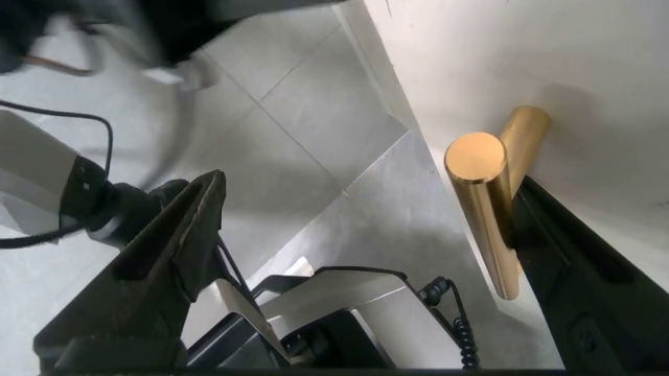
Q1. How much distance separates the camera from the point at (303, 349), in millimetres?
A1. 629

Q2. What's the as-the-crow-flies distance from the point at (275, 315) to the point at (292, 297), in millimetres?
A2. 48

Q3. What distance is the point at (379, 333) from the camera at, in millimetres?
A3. 636

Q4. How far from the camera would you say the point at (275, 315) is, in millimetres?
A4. 647

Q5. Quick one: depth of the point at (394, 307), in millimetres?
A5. 640

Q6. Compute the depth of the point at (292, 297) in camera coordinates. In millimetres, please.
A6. 674

